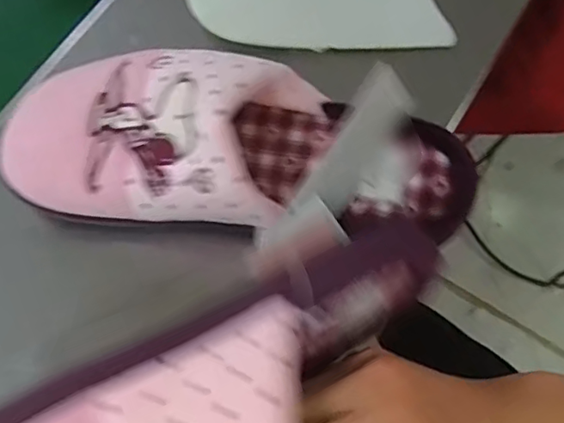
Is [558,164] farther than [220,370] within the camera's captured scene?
Yes

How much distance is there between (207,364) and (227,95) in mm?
124

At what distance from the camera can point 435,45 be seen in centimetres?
36.3

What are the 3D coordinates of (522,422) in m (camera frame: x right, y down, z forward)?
(0.100, 0.088, 0.244)

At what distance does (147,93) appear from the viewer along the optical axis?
0.290 meters

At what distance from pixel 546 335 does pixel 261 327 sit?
966 millimetres

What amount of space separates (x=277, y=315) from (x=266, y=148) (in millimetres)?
124

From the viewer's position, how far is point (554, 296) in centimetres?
104.0

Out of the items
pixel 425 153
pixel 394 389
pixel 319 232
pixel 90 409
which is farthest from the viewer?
pixel 425 153

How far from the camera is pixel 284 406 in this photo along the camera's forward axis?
0.662 feet

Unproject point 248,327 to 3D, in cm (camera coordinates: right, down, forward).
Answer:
(-1.2, 4.4, 21.4)

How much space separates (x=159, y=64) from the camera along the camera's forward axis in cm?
29.5

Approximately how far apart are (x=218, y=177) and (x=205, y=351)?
0.282 feet

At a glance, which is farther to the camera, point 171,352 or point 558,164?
point 558,164

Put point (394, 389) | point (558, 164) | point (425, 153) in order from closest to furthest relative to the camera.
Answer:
point (394, 389) → point (425, 153) → point (558, 164)

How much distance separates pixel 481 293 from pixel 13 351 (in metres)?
0.890

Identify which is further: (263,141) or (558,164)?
(558,164)

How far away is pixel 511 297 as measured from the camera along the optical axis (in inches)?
41.23

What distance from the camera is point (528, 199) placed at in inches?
43.46

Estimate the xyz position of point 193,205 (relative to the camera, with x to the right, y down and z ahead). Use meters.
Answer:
(-0.043, -0.003, 0.272)

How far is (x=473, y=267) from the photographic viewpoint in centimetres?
105.0

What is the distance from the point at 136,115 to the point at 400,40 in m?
0.179

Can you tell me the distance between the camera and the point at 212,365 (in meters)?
0.205
